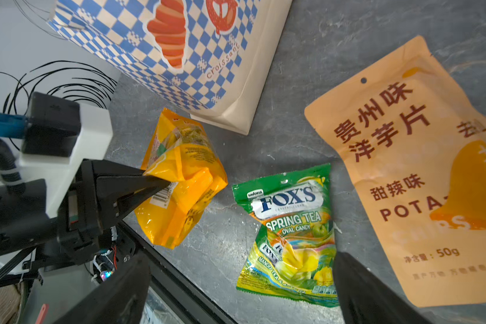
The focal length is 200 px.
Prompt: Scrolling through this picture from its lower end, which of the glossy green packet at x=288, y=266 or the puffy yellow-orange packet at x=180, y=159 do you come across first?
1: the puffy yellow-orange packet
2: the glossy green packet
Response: 2

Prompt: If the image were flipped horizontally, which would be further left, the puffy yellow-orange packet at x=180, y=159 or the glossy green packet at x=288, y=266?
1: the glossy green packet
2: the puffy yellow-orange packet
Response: 1

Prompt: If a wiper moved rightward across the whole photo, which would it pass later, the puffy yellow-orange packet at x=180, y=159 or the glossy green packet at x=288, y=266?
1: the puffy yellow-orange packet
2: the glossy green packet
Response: 2

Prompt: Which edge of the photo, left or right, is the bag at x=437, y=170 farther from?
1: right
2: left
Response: 2

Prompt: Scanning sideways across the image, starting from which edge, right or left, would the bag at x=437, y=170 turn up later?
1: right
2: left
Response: 2

